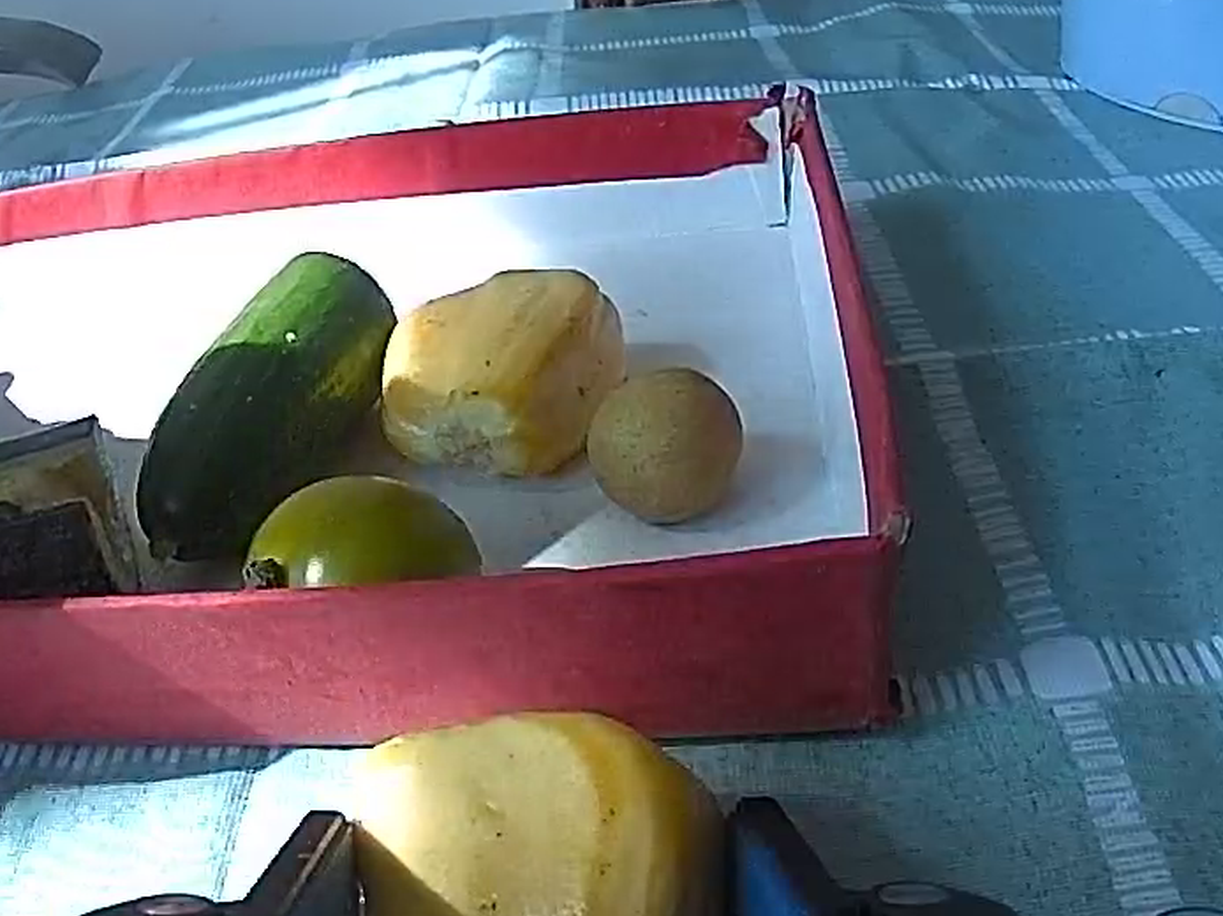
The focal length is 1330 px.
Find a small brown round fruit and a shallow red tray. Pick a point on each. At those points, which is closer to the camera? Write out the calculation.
Small brown round fruit: at (665, 443), depth ≈ 22.3 cm
Shallow red tray: at (198, 668), depth ≈ 18.7 cm
Compare the depths: 18.7 < 22.3
Answer: shallow red tray
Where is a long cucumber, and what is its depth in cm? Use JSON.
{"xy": [268, 404], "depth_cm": 24.0}
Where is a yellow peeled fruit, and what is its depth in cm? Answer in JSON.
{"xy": [541, 883], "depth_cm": 12.6}
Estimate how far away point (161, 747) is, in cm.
20.4
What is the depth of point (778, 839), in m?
0.120
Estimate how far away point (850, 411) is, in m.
0.223
